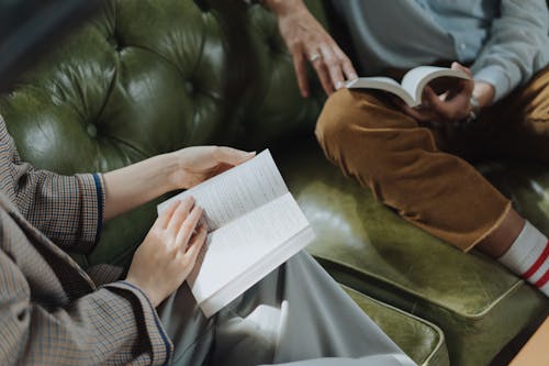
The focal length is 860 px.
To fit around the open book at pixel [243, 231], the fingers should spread 0.25m.
